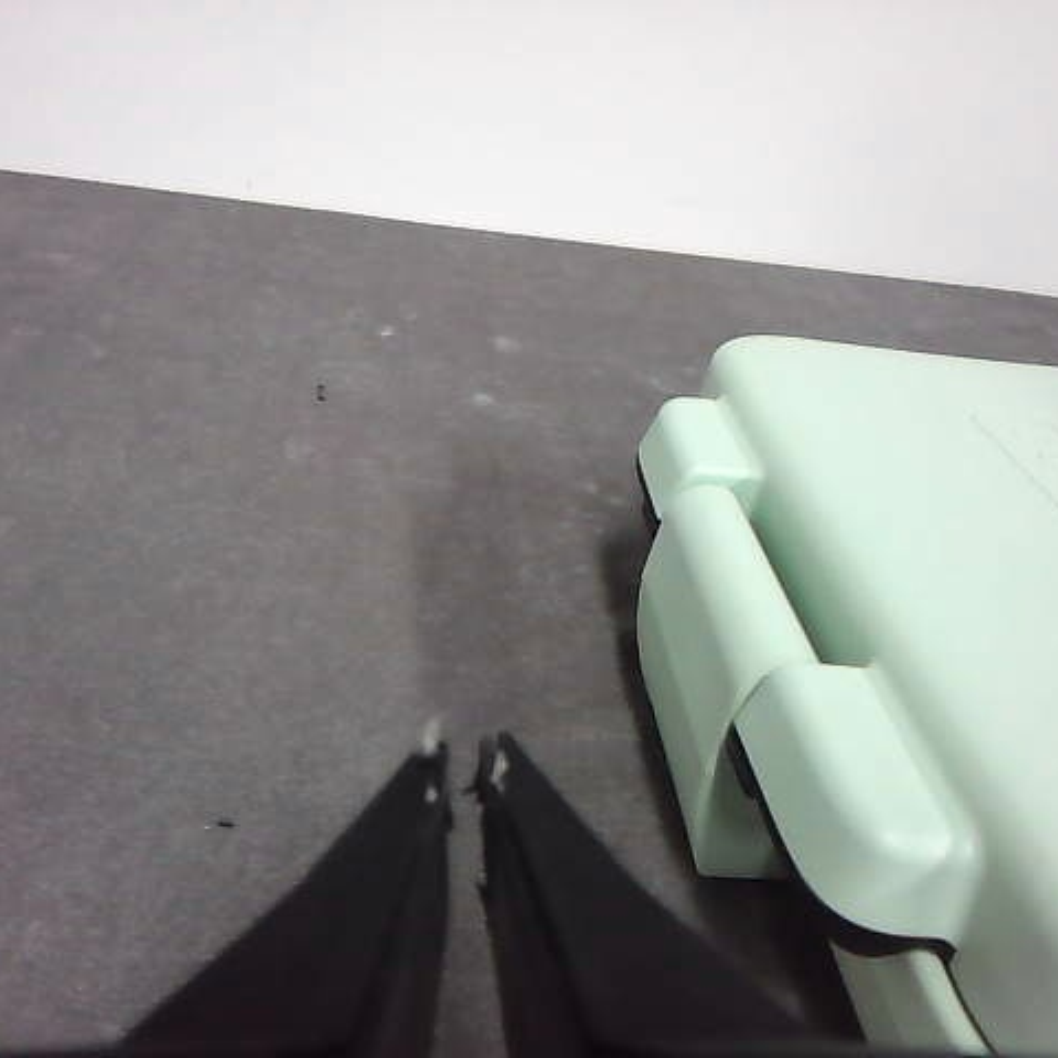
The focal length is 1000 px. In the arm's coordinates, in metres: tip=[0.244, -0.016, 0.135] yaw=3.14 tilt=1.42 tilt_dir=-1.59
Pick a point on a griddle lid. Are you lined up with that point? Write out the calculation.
Griddle lid: pixel (915, 642)
Going straight down, the gripper lands: below the picture
Offset right in the picture ≈ 0.097 m
Offset up in the picture ≈ 0.078 m
Picture right, in the arm's axes = (cos(yaw), sin(yaw)) = (cos(3.14), sin(3.14)) = (-1.000, 0.002)
Picture up, in the arm's axes = (-sin(yaw), cos(yaw)) = (-0.002, -1.000)
Move = offset right * picture right + offset up * picture up = 0.097 * (-1.000, 0.002) + 0.078 * (-0.002, -1.000) = (-0.097, -0.078) m
Goal = tip + move = (0.244, -0.016) + (-0.097, -0.078) = (0.147, -0.094) m
Distance to move = sqrt((-0.097)^2 + (-0.078)^2) = 0.124 m
Lined up (within 0.02 m)? 0.124 >= 0.02, so no
